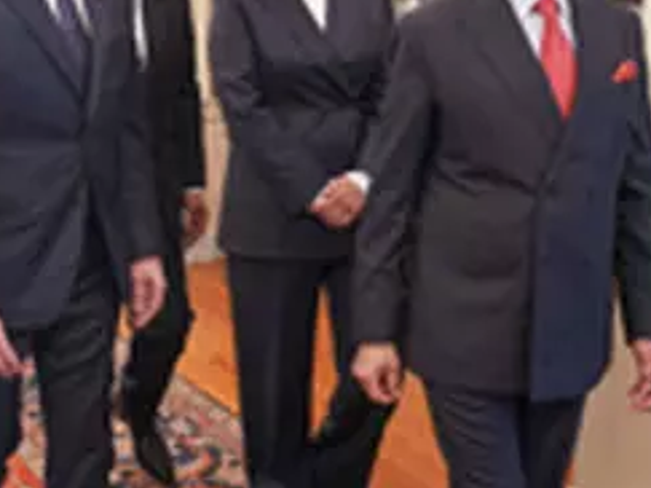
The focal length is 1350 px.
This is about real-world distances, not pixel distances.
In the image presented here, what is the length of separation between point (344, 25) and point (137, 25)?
60 cm

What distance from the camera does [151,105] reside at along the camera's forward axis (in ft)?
10.6

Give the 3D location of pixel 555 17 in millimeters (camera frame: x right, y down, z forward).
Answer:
(353, -348, 2090)

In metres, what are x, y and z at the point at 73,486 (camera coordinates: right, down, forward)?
(-0.46, 0.44, 2.44)

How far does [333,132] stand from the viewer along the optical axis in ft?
9.38

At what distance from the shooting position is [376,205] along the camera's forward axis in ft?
7.10

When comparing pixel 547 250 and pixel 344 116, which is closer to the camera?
pixel 547 250

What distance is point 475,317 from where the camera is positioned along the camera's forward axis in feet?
6.92

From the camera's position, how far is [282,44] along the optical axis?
110 inches

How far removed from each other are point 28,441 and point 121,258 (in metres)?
1.66

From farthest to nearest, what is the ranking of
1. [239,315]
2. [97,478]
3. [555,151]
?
1. [239,315]
2. [97,478]
3. [555,151]

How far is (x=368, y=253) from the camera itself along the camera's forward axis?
2183 mm

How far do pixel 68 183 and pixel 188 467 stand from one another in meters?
1.59

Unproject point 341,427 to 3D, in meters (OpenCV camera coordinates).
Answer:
(0.04, 0.42, 3.12)

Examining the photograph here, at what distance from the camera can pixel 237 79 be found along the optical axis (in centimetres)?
283

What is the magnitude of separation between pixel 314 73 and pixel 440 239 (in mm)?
802

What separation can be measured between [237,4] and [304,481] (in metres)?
1.08

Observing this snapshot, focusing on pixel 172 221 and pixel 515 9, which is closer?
pixel 515 9

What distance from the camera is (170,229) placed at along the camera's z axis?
3322mm

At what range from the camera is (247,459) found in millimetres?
3141

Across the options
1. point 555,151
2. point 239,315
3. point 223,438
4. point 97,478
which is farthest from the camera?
point 223,438

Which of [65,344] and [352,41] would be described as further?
[352,41]
